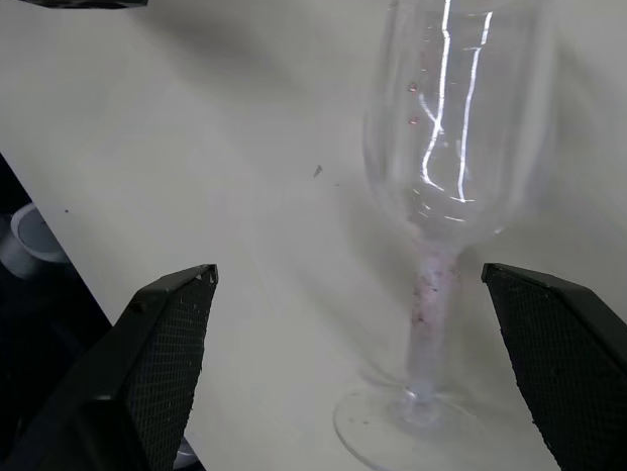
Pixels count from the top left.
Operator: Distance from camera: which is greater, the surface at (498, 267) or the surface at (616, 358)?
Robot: surface at (498, 267)
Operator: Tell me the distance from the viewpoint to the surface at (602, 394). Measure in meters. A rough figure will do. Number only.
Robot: 0.06
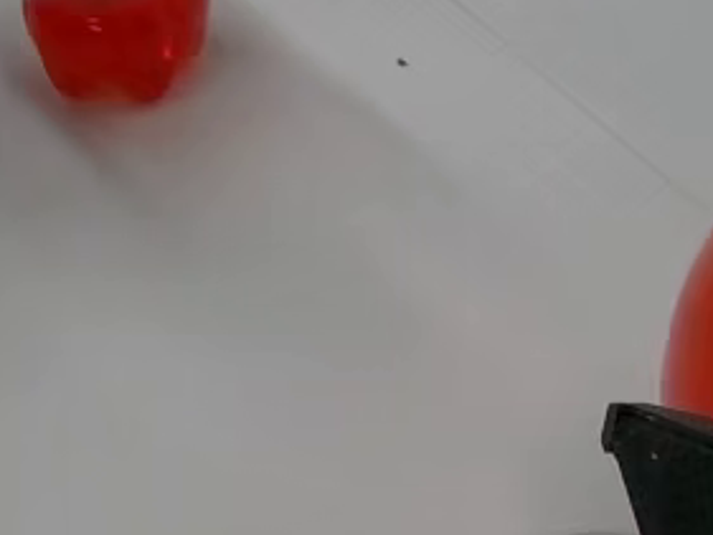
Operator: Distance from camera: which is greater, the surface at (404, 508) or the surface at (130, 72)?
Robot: surface at (130, 72)
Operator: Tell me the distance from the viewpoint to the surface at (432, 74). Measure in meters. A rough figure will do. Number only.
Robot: 0.36
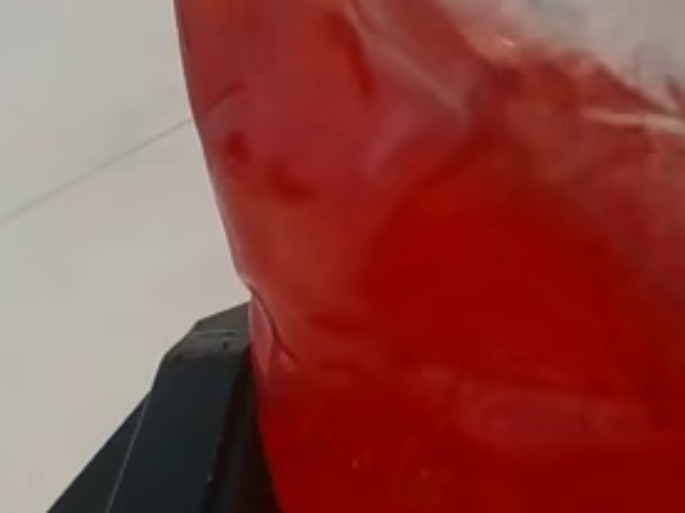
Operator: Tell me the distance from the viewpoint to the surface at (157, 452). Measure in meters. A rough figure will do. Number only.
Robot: 0.07
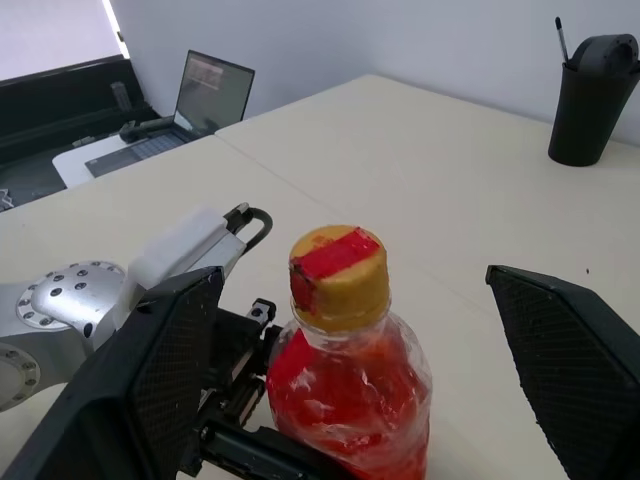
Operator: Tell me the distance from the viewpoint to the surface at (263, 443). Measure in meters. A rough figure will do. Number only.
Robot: 0.16
